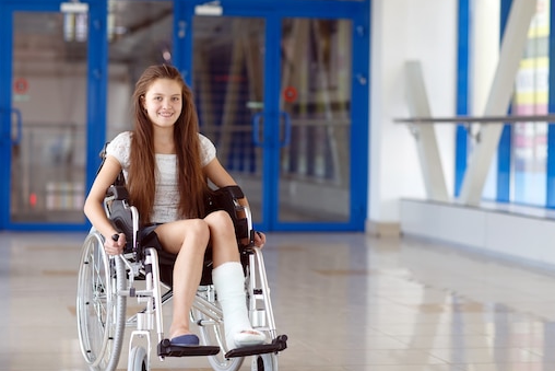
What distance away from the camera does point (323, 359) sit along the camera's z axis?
4711 millimetres

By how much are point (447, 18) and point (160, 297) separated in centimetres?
760

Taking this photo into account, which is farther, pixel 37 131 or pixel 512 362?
pixel 37 131

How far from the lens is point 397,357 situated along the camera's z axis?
477cm

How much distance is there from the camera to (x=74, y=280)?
7176 millimetres

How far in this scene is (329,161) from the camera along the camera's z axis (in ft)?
36.4

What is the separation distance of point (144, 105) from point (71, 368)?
994 millimetres

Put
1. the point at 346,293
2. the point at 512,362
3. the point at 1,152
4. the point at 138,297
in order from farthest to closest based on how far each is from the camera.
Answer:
the point at 1,152 → the point at 346,293 → the point at 512,362 → the point at 138,297

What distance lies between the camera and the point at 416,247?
969 centimetres

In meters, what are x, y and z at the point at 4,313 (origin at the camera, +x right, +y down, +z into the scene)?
(-1.29, 0.61, 5.79)

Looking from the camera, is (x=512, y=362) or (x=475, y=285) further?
(x=475, y=285)

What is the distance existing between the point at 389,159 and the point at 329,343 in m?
5.86

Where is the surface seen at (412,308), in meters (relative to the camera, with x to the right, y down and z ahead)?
(0.69, 0.62, 6.23)

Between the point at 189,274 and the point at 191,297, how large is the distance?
0.25 feet

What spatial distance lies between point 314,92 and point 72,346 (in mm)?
6479

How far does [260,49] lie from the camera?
11.0m

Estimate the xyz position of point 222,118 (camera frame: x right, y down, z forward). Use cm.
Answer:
(-50, -60, 1106)

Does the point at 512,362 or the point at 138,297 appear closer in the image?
the point at 138,297

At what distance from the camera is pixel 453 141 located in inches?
436

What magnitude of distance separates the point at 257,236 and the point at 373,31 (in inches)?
280

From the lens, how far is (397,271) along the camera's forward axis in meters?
7.96

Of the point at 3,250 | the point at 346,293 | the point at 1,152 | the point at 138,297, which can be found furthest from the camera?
the point at 1,152

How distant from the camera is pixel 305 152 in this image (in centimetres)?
1109
